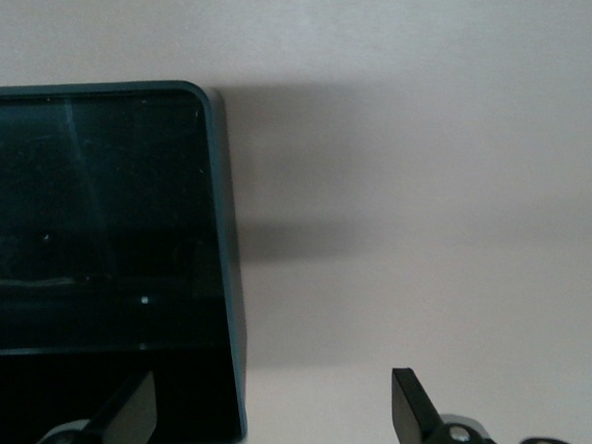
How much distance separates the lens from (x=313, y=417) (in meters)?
0.399

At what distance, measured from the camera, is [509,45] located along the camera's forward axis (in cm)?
27.4

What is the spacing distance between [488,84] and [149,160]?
0.820 ft

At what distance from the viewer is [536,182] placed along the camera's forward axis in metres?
0.310

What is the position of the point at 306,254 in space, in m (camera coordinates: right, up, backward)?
(0.009, -0.027, -0.332)

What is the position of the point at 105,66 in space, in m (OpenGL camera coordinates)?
(-0.130, 0.107, -0.278)

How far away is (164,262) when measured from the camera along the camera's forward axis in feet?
1.078

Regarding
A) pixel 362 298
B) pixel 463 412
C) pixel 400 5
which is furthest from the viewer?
pixel 463 412

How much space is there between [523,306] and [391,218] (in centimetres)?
15.2

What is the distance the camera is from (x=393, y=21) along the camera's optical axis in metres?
0.268

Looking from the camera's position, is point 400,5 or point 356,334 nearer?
point 400,5

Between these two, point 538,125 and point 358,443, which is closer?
point 538,125

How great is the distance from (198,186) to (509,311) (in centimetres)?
28.9

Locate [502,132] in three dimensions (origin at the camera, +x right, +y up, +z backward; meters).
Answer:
(0.152, 0.066, -0.296)

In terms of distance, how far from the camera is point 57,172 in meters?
0.303

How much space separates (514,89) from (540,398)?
305 millimetres

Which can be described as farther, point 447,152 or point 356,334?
point 356,334

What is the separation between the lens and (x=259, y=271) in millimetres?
338

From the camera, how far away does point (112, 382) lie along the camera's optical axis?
325 millimetres

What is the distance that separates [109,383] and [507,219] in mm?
349

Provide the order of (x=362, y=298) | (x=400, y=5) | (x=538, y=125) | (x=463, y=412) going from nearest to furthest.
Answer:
(x=400, y=5) → (x=538, y=125) → (x=362, y=298) → (x=463, y=412)

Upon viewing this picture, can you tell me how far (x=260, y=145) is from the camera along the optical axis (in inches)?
11.77

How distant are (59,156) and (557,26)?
14.20 inches
